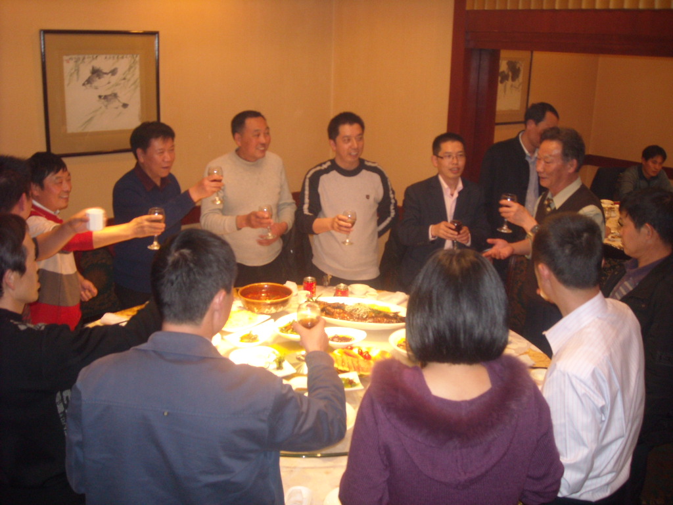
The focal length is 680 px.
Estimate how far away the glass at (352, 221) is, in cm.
327.0
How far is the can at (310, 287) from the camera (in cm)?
351.8
